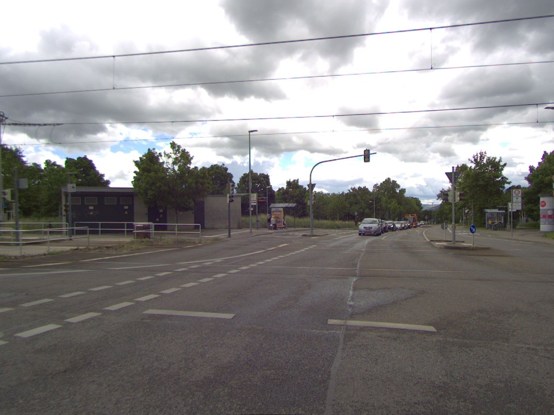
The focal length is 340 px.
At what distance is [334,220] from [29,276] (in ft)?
186

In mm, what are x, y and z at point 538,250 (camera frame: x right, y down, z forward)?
(11606, 1821, 15273)

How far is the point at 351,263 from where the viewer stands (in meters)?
11.0

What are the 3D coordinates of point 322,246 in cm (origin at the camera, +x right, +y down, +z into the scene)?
(219, 181, 1636)

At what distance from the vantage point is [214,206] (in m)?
35.0

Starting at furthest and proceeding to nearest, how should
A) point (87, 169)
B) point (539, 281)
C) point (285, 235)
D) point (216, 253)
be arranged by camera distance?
point (87, 169) → point (285, 235) → point (216, 253) → point (539, 281)

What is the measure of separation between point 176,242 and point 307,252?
26.3ft

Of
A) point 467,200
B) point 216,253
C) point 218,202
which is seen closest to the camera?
point 216,253

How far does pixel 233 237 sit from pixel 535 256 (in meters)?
14.7

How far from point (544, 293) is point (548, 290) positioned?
1.08ft

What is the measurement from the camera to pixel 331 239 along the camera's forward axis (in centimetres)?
2070

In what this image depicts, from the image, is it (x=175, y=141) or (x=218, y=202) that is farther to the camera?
(x=218, y=202)

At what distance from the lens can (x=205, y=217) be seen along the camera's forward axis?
3444 cm

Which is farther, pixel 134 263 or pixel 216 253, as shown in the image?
pixel 216 253

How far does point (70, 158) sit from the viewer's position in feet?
149

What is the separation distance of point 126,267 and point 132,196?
22.7m

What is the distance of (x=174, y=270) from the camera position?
9546 millimetres

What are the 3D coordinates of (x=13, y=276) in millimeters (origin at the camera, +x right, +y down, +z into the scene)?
(-6572, 1659, 8407)

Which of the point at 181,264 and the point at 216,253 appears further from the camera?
the point at 216,253

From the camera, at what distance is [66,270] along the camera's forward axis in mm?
9257

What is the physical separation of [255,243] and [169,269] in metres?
8.53

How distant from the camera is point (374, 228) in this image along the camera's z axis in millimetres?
29908

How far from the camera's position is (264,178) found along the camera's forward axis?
59.9 meters
